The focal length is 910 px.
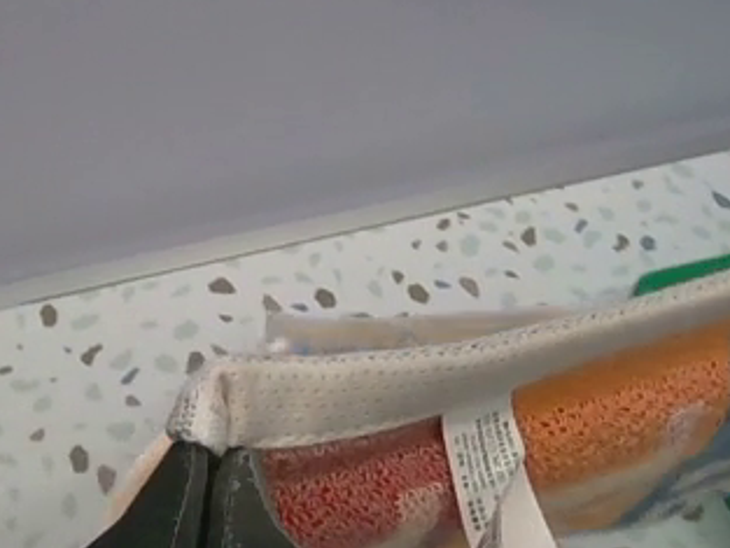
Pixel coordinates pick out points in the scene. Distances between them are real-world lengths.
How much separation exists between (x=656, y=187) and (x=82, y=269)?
0.477 m

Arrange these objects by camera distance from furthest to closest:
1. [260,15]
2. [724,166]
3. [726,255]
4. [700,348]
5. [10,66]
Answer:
[724,166], [726,255], [260,15], [10,66], [700,348]

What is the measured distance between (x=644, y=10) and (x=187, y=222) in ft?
1.235

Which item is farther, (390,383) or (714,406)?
(714,406)

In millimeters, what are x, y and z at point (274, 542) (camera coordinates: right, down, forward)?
(-10, 29, 98)

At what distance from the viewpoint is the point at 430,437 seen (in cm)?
16.2

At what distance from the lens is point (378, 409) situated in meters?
0.156

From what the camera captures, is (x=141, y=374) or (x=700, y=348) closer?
(x=700, y=348)

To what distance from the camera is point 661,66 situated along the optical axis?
2.516ft

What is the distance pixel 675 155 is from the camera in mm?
825

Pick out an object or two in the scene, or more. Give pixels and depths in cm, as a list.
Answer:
- towel [598,423]: 17.7 cm

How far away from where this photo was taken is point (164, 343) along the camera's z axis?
639 mm

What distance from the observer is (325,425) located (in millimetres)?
152

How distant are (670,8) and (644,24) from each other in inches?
0.82

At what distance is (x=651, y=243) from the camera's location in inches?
29.82

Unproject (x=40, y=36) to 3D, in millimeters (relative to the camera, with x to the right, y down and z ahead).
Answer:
(-190, -140, 520)

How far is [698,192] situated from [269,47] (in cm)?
40.6

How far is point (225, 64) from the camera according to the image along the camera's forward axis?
0.590 m
